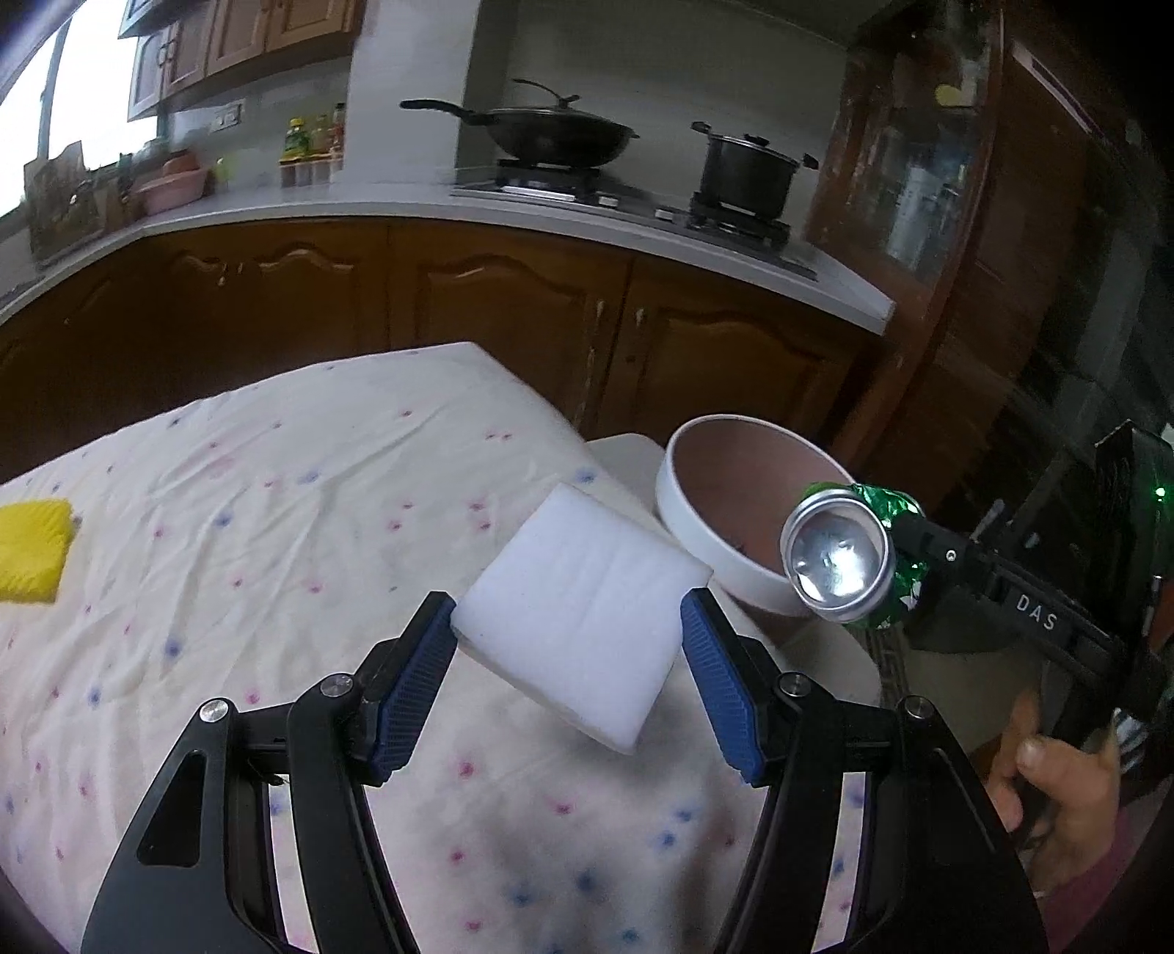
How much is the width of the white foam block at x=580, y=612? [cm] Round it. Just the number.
5
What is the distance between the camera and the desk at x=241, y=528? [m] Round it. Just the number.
0.24
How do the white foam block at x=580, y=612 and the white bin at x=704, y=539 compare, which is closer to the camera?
white foam block
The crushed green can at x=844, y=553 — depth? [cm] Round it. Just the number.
15
